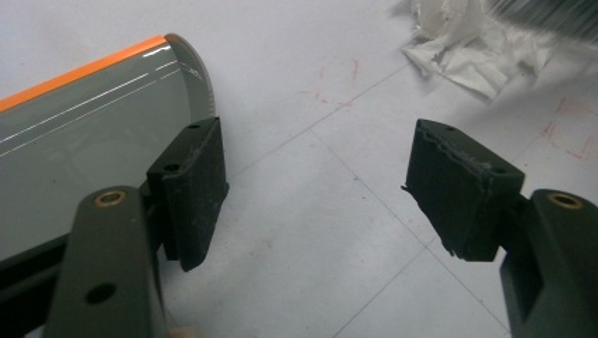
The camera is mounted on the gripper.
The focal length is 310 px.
Q: Point to the dustpan, then give the depth in inches. (Use "not visible" if it's out of view.)
A: (78,127), 6.9 inches
Q: I want to know how far the spot at (40,51) is from the camera. Report lengths in inches.
A: Approx. 8.1 inches.
